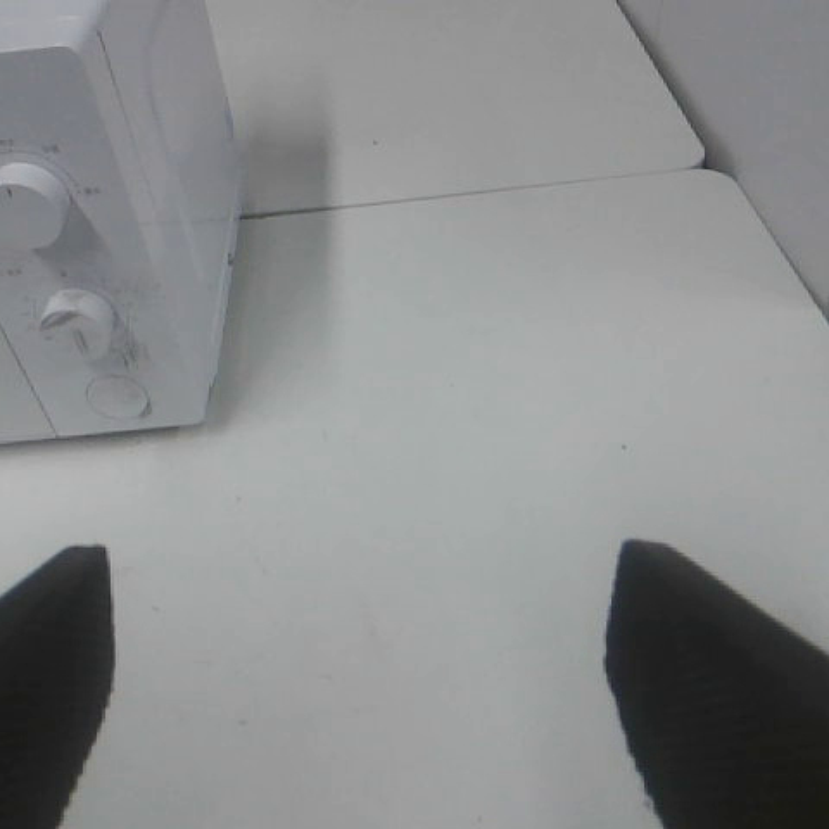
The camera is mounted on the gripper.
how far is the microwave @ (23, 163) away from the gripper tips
About 34.5 cm.
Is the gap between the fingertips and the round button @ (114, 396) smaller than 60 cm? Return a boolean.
True
